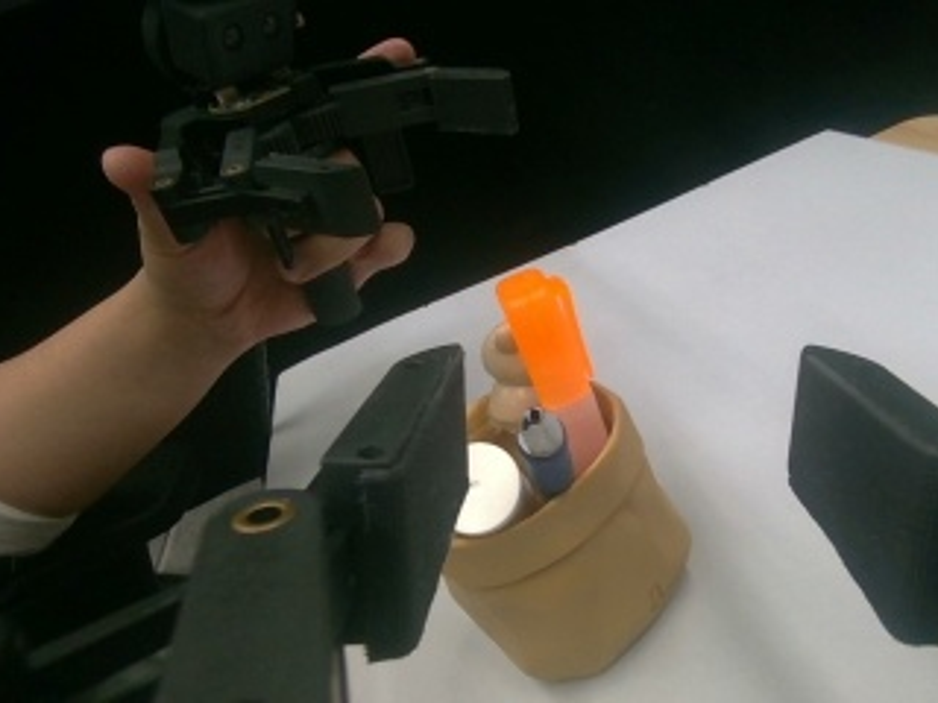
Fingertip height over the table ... 13.4 cm.
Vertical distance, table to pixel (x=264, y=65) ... 19.5 cm.
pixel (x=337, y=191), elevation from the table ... 15.9 cm.
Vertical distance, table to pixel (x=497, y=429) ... 6.7 cm.
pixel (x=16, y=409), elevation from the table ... 8.9 cm.
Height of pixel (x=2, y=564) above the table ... 2.0 cm.
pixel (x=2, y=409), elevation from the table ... 9.1 cm.
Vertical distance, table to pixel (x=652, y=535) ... 3.6 cm.
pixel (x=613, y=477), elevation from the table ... 6.9 cm.
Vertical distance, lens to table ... 20.0 cm.
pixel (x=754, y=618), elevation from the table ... 0.0 cm.
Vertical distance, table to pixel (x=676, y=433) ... 0.0 cm.
